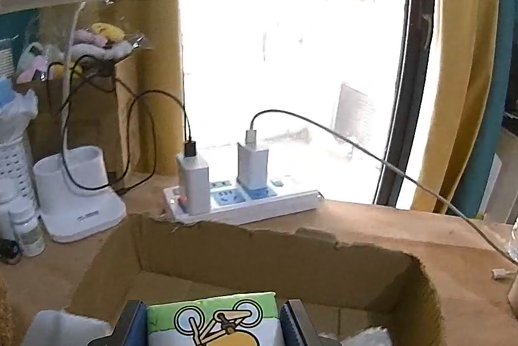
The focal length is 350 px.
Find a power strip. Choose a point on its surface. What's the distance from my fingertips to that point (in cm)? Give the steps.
Where the fingertips would meet: at (216, 312), depth ~ 12.9 cm
Power strip: at (235, 205), depth ~ 40.2 cm
Forward = object depth - fingertip depth = 40.2 - 12.9 = 27.3 cm
Right of the fingertips ~ 2.5 cm
Down from the fingertips ~ -4.9 cm
Straight-line distance = sqrt(forward**2 + right**2 + down**2) = sqrt(27.3**2 + 2.5**2 + (-4.9)**2) = 27.8 cm
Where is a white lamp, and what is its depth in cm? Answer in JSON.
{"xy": [75, 212], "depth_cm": 41.0}
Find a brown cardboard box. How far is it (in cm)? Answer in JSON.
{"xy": [100, 107], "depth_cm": 41.3}
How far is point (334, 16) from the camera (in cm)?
136.5
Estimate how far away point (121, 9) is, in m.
0.45
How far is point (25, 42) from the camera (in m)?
0.44
